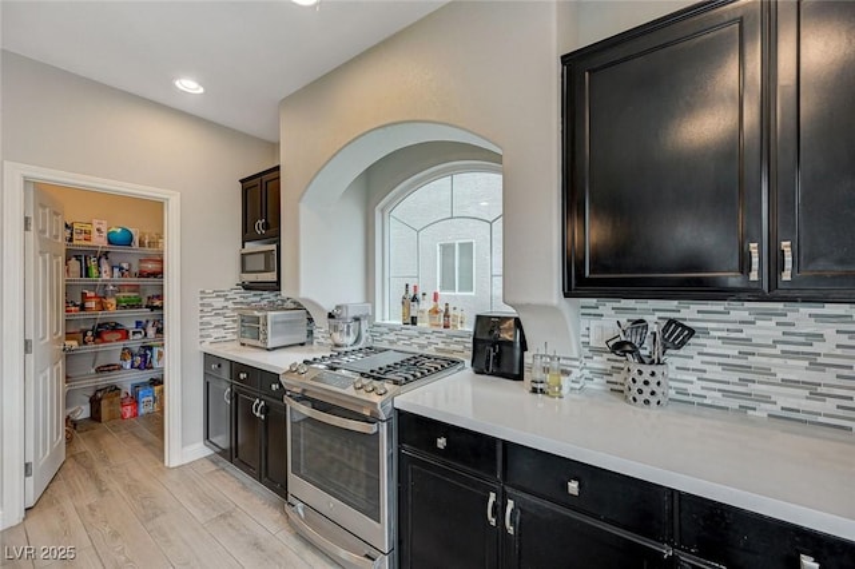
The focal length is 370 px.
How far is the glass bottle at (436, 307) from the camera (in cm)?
259.6
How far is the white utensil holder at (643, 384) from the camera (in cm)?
149.3
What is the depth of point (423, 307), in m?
2.70
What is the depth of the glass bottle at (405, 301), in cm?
275.8
